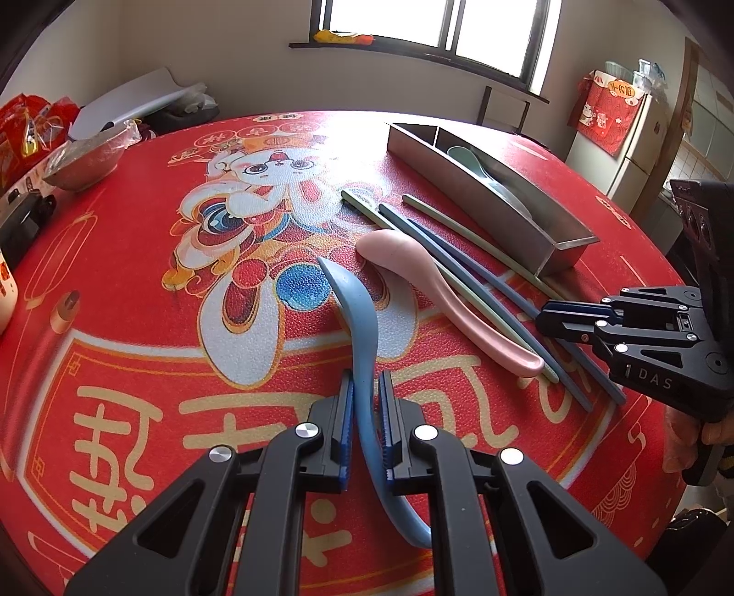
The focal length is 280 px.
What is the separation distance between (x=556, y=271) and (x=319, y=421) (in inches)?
9.28

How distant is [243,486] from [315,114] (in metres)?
0.595

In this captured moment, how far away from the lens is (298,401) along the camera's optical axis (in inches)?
4.85

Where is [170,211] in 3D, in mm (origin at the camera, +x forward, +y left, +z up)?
(213, 185, 90)

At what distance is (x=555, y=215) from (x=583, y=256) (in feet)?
0.213

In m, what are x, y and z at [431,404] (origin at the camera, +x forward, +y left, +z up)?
(0.129, -0.032, -0.048)

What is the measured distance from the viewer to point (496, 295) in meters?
0.183

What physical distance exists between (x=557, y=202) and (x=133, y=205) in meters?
0.453

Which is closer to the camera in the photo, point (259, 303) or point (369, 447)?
point (369, 447)

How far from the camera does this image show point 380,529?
0.293ft

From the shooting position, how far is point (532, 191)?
0.249 m

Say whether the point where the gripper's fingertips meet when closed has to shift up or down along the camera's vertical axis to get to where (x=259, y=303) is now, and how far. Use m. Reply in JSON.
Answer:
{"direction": "up", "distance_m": 0.036}

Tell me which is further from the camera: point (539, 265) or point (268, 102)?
point (268, 102)

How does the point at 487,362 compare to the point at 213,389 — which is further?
the point at 487,362

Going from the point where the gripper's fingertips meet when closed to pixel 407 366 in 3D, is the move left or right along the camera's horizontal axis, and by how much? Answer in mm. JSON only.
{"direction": "right", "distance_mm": 22}

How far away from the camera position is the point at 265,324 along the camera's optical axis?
0.148 m

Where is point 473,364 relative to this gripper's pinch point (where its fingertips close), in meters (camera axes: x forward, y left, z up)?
(0.016, -0.060, 0.002)

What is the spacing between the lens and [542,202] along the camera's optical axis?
0.792ft

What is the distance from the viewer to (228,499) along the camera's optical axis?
0.053m

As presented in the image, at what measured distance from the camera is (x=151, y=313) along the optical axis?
142 mm

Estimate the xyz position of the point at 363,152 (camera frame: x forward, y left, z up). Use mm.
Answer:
(330, 2, 199)

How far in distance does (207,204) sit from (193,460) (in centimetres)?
21.9

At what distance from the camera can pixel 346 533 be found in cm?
8.7

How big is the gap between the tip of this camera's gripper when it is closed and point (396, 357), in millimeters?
23

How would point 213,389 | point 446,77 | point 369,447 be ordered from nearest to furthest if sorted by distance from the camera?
point 369,447
point 213,389
point 446,77

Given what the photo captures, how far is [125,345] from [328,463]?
0.481ft

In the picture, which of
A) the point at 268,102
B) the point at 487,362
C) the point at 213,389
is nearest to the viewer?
the point at 213,389
